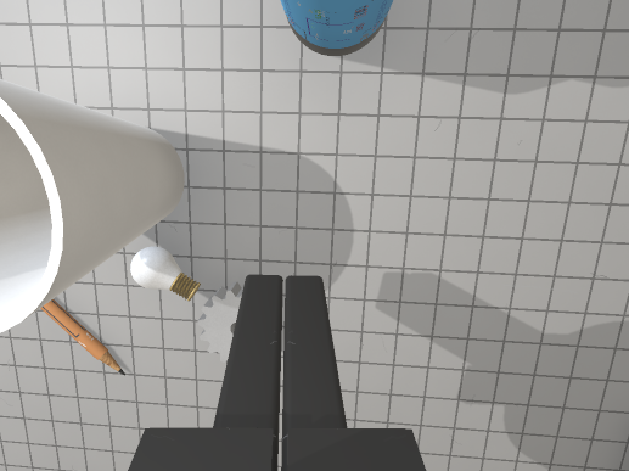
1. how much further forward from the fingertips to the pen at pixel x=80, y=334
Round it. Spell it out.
Three inches
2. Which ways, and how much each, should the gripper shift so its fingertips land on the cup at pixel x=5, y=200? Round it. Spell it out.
Left by five inches, up by one inch, forward by one inch
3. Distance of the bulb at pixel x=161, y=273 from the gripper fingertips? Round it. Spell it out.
Four inches
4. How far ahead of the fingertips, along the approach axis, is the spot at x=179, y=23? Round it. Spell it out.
Four inches
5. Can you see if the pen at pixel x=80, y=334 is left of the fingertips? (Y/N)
Y
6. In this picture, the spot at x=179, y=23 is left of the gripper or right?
Left
